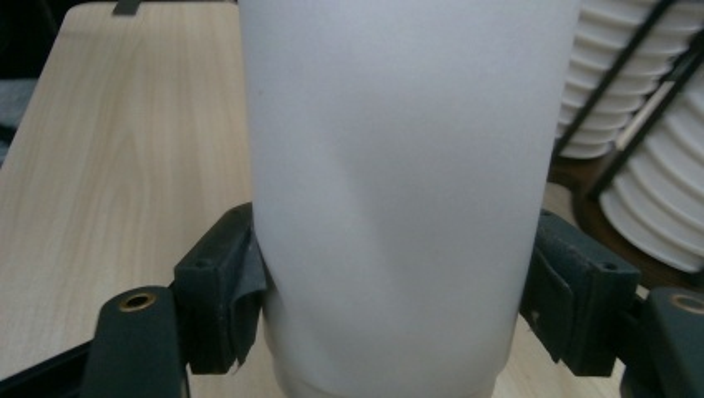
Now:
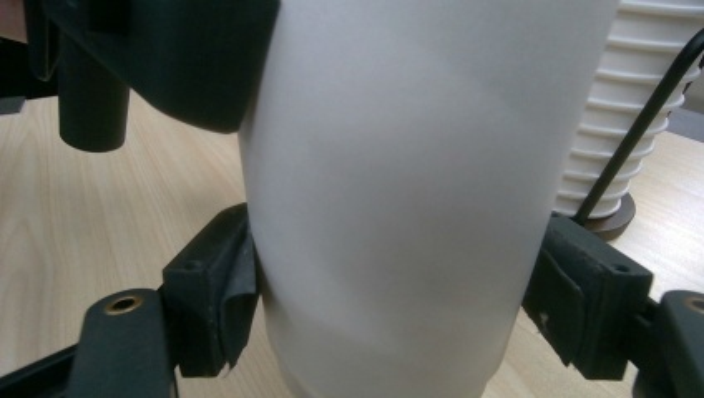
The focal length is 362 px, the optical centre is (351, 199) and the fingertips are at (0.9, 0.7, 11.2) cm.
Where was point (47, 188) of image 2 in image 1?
[152, 102]
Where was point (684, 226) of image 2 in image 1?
out of view
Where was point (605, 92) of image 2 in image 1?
out of view
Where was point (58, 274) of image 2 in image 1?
[154, 198]
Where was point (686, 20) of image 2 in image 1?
out of view
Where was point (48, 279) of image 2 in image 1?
[145, 201]
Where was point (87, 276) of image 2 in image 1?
[177, 205]
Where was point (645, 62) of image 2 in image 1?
out of view
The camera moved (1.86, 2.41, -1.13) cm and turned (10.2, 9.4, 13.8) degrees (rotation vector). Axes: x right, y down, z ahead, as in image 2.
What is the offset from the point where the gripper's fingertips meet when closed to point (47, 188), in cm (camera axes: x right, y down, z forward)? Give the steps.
In image 1: (152, 102)
Lens distortion: small
Corrected for the turn = (152, 102) rotated by (-10.2, -9.4, -13.8) degrees = (60, 223)
Shift in y = 223 - 188 = 35 px
Pixels from centre = 223 - 199 = 24 px
Depth = (focal length * move down - pixels from centre * move ahead) / shift = (362 * 2.41 - 24 * (-1.13)) / 35 = (872.42 - (-27.12)) / 35 = 899.54 / 35 = 25.7 cm
Right of the camera: about -21.8 cm
Down from the camera: about -0.8 cm
Offset = (right, down, depth) - fingertips = (-21.8, -0.8, 25.7) - (0.9, 0.7, 11.2) = (-22.7, -1.5, 14.5) cm
Between the fingers? no
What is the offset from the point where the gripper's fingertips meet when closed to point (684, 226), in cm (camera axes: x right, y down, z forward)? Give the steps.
In image 1: out of view, so can't triangulate
Depth: about 23.8 cm
Right of the camera: about 22.1 cm
Down from the camera: about 1.8 cm
Offset = (right, down, depth) - fingertips = (22.1, 1.8, 23.8) - (0.9, 0.7, 11.2) = (21.2, 1.1, 12.6) cm
Between the fingers? no
